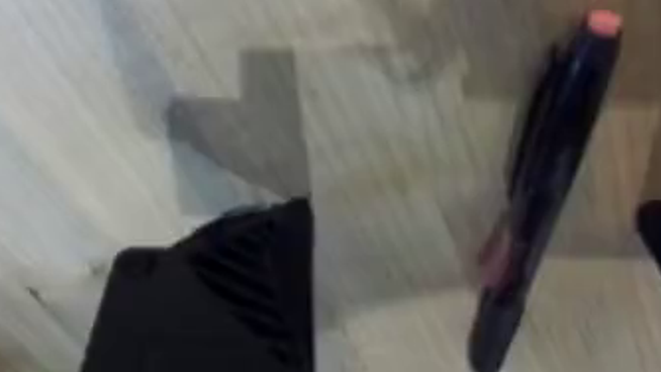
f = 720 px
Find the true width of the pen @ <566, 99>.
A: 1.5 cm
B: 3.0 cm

A

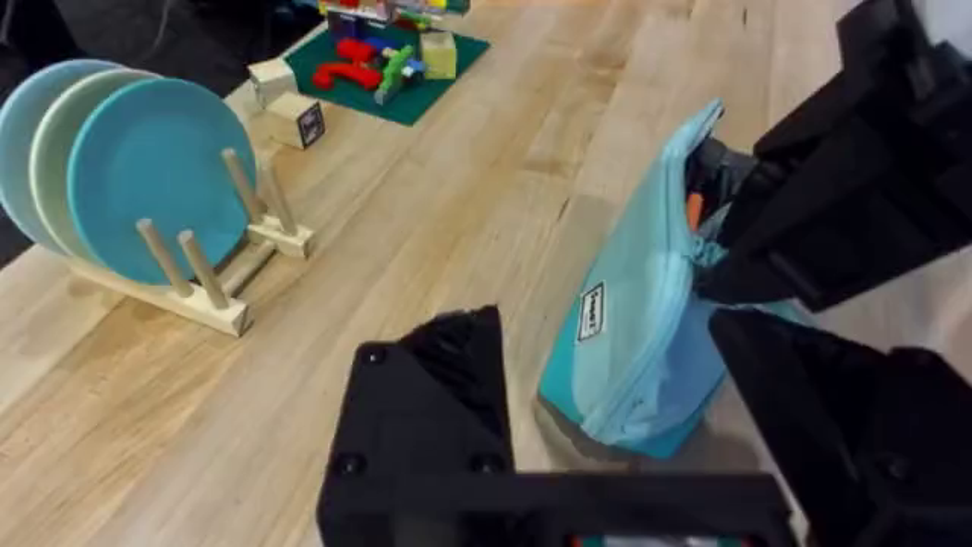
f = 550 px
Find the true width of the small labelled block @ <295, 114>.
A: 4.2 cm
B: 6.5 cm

A

